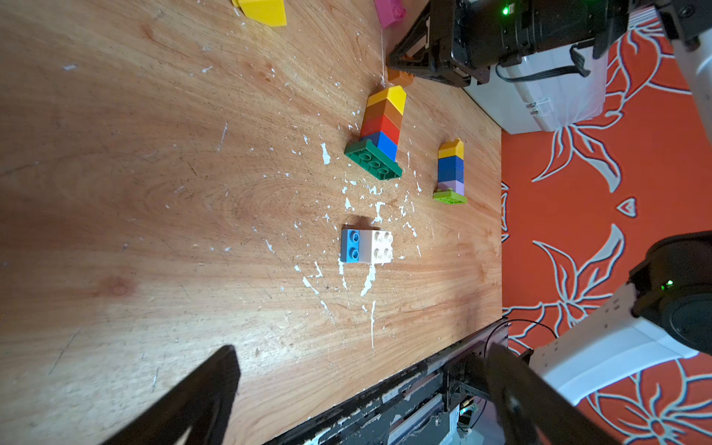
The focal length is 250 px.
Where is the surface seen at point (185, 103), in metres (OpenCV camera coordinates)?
(-0.114, -0.068, 0.162)

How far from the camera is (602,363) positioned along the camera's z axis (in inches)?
12.19

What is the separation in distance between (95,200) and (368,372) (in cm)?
27.2

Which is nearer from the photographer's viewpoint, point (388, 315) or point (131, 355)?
point (131, 355)

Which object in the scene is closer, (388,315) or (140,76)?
(140,76)

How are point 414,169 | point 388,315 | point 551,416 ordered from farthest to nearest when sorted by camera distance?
point 414,169 → point 388,315 → point 551,416

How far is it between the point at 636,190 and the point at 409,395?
68.2 cm

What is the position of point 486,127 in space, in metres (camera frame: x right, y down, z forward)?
(0.310, -0.201, 0.611)

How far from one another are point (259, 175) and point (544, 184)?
0.77m

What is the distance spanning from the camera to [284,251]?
0.21 m

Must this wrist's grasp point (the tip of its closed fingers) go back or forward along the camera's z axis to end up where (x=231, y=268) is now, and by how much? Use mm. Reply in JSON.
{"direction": "forward", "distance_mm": 84}

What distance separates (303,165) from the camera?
0.742 ft

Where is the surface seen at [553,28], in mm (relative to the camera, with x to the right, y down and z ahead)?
(161, -145, 206)

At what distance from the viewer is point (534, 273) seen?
67.0 centimetres

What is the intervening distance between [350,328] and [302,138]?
18.6 centimetres

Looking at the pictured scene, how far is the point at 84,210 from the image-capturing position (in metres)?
0.13

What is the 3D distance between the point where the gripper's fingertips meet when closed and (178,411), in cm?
5.7

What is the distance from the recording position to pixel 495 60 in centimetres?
24.9

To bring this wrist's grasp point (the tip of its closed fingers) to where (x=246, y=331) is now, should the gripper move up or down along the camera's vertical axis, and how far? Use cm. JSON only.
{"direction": "down", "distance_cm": 3.0}

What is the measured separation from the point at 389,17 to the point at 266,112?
0.709 ft

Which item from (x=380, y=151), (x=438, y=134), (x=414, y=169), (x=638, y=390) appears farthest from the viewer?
(x=638, y=390)

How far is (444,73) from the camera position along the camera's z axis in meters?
0.27

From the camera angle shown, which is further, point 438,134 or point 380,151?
point 438,134

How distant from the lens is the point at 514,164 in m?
0.74

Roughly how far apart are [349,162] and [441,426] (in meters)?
0.41

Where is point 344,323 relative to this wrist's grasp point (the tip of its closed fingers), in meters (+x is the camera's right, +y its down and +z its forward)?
(-0.016, 0.054, 0.161)

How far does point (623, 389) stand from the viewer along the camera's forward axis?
1.783 ft
